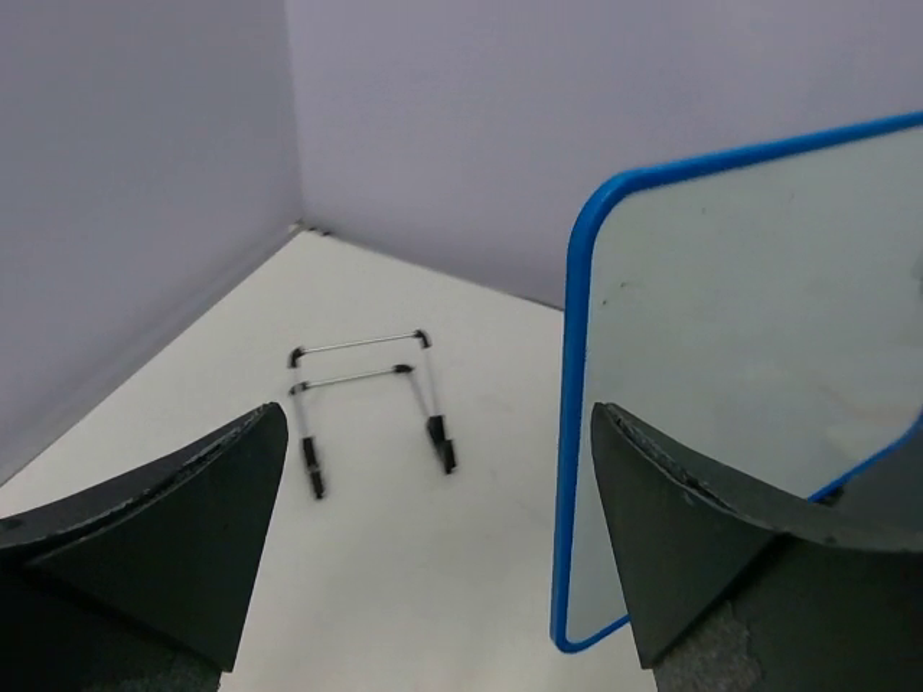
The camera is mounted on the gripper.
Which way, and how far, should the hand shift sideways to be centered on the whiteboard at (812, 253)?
0.15 m to the right
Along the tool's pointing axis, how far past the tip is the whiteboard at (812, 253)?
Around 0.10 m
